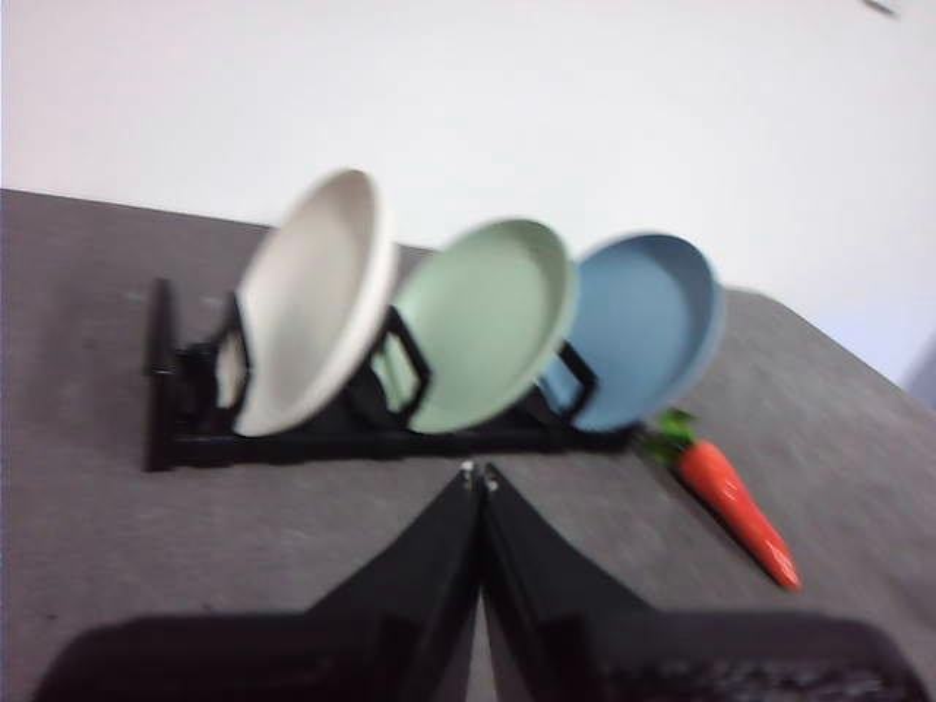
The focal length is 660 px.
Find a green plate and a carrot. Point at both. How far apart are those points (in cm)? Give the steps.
Green plate: pixel (486, 307), depth ≈ 56.0 cm
Carrot: pixel (699, 464), depth ≈ 59.1 cm
Offset in the image plane ≈ 23.4 cm
Depth offset = 59.1 − 56.0 = 3.1 cm
Distance = √(offset in the image plane² + depth offset²) = √(23.4² + 3.1²) = 23.6 cm
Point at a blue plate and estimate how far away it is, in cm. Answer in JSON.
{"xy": [651, 307], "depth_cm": 60.6}
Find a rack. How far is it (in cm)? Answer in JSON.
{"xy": [190, 432], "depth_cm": 43.6}
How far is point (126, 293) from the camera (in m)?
0.585
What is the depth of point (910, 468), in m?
0.775
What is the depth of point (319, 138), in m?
0.767
